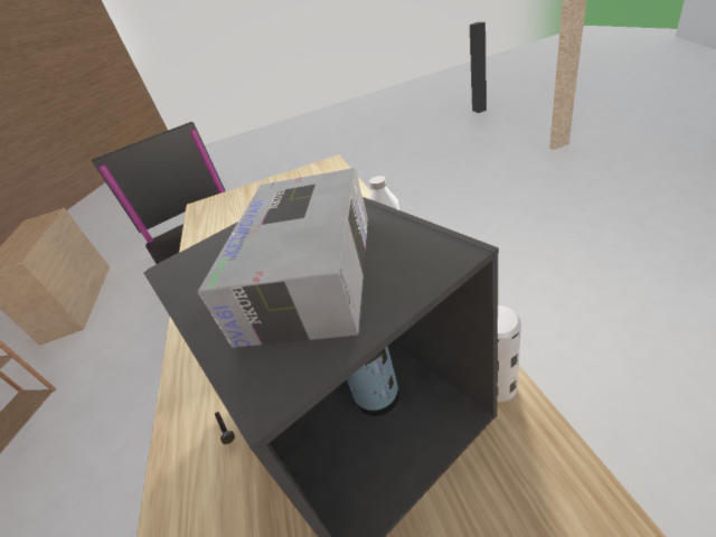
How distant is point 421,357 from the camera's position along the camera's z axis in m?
0.564

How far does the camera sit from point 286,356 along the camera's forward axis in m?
0.289

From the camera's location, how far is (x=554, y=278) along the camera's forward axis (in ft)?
5.408

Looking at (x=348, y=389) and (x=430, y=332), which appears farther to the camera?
(x=348, y=389)

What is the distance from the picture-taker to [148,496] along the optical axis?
51.2 cm

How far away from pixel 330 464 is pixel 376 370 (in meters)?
0.136

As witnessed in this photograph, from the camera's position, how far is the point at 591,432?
1130mm

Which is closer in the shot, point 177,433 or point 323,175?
point 323,175

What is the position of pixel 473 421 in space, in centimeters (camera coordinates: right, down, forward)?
(14.7, 19.4, 48.9)

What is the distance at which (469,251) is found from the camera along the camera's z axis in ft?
1.120

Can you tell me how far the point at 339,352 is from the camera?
0.922 ft

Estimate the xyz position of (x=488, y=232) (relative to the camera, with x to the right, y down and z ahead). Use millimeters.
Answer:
(680, -190, 2005)

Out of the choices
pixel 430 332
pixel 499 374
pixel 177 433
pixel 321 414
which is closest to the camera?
pixel 499 374

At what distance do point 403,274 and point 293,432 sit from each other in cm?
32.2

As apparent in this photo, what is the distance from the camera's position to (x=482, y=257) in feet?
1.083

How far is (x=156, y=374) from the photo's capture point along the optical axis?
5.603 ft

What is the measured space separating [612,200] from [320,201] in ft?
7.053

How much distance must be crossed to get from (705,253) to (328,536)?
1.930 m

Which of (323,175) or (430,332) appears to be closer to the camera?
(323,175)

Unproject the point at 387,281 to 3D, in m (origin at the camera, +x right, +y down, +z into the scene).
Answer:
(0.026, 0.011, 0.333)

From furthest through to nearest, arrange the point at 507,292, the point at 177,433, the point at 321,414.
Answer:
1. the point at 507,292
2. the point at 177,433
3. the point at 321,414

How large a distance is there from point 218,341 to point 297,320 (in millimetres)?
81

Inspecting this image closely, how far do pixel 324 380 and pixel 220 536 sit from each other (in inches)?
13.20
